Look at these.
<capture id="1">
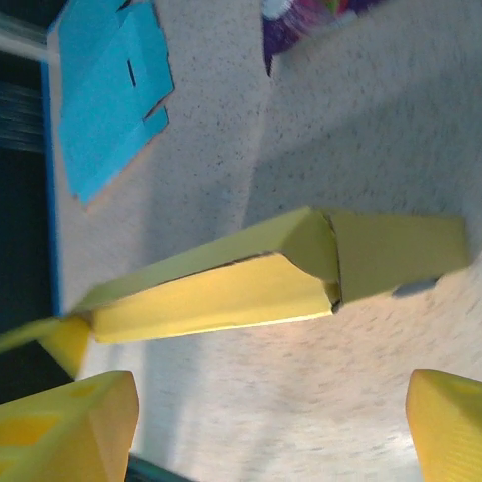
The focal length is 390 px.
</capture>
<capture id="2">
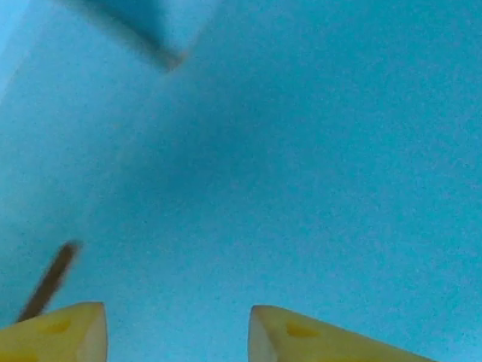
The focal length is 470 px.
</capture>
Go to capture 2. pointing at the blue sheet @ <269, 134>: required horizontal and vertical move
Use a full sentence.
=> Aiming the tool tip at the blue sheet @ <269, 134> without moving forward requires 0.028 m to the right and 0.014 m up.
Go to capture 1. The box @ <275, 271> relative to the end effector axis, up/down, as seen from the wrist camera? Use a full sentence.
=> The vertical component of the box @ <275, 271>'s offset from the gripper axis, in the wrist image, is 0.003 m up.
